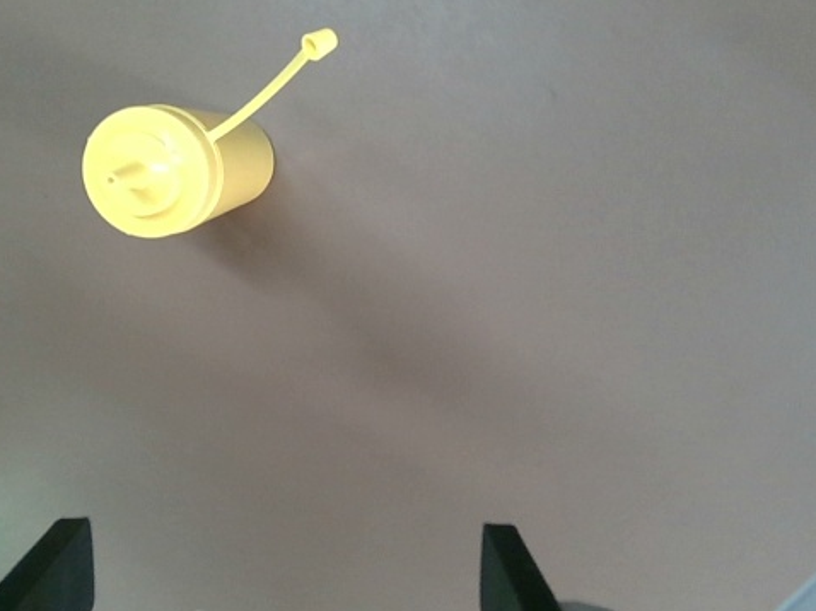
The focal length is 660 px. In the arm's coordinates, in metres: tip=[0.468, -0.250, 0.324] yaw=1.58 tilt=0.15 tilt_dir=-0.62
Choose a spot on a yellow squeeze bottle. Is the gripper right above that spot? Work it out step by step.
Yellow squeeze bottle: at (168, 169)
Spot straight below the gripper: (357, 273)
Gap right in the image ≈ -0.077 m
Gap up in the image ≈ 0.083 m
Image right, in the arm's axes = (cos(yaw), sin(yaw)) = (cos(1.58), sin(1.58)) = (-0.009, 1.000)
Image up, in the arm's axes = (-sin(yaw), cos(yaw)) = (-1.000, -0.009)
Move = gap right · image right + gap up · image up = -0.077 · (-0.009, 1.000) + 0.083 · (-1.000, -0.009) = (-0.082, -0.078) m
New position = tip + move = (0.468, -0.250) + (-0.082, -0.078) = (0.386, -0.328) m
Distance to move = √((-0.082)² + (-0.078)²) = 0.113 m
Lined up (within 0.02 m)? 0.113 ≥ 0.02, so no
